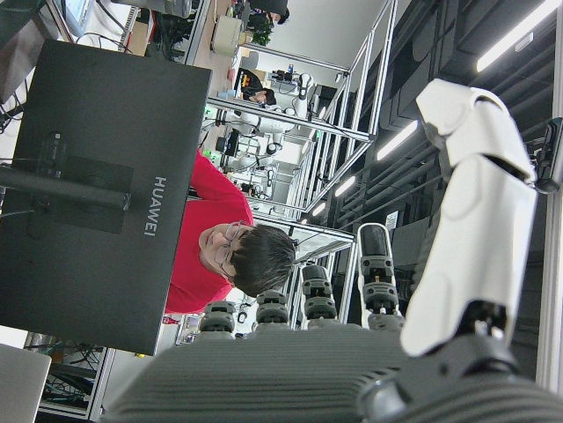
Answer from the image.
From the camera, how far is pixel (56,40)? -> approximately 0.760 m
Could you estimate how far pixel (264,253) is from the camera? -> approximately 1.075 m
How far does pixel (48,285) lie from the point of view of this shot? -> approximately 0.729 m
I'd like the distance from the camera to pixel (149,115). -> approximately 0.744 m
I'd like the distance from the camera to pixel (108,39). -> approximately 1.220 m
